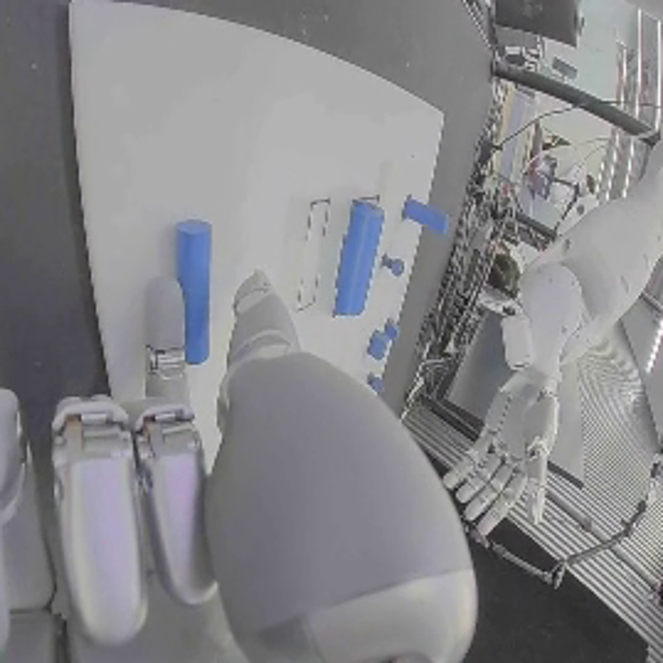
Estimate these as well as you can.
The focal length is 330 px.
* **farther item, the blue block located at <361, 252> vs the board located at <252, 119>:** The blue block
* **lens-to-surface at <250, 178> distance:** 149 mm
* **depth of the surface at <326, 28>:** 164 mm
